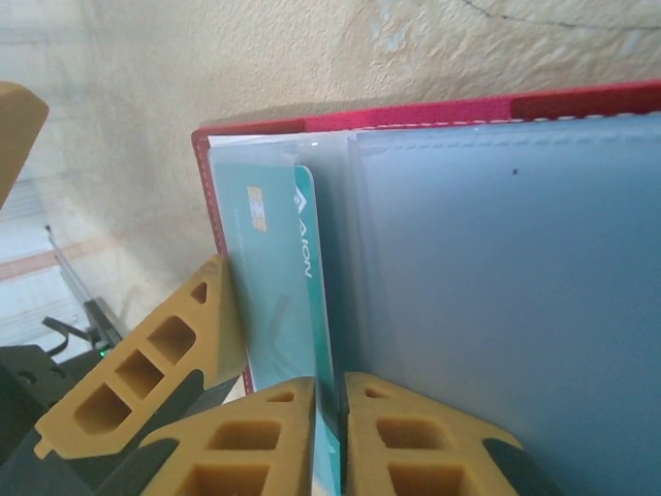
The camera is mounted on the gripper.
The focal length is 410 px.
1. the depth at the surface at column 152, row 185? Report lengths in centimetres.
18.0
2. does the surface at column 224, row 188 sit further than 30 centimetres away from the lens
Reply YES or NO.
NO.
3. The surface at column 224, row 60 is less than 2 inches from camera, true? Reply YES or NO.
NO.
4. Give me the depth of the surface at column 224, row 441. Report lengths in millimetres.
71
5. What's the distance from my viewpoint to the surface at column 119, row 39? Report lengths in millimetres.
156
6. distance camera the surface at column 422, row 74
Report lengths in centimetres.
6.5
